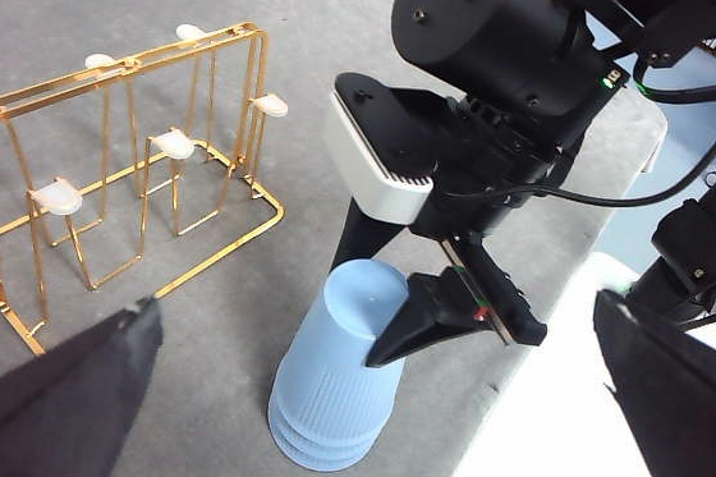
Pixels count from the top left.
> Which direction, left or right, aligns the end effector with the blue ribbed cup?
A. left
B. right
A
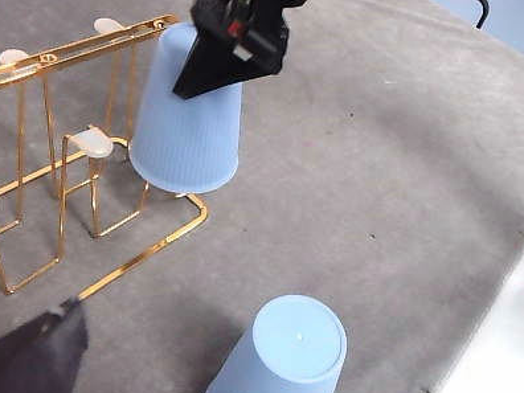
> Which direction, left or right, aligns the end effector with the blue ribbed cup at pixel (185, 140)?
A. right
B. left
B
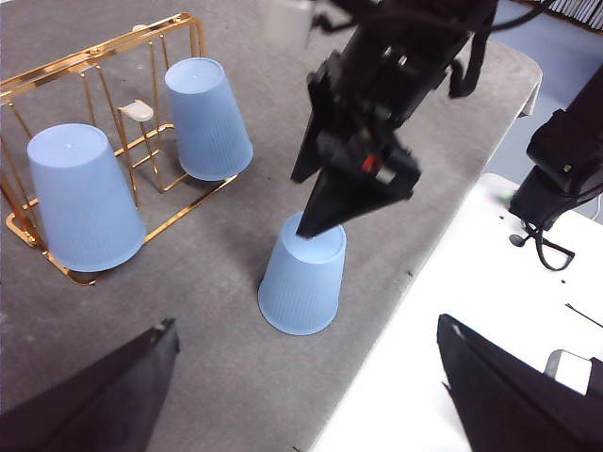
> Which direction, left or right, aligns the end effector with the blue ribbed cup at pixel (214, 145)?
A. left
B. right
A
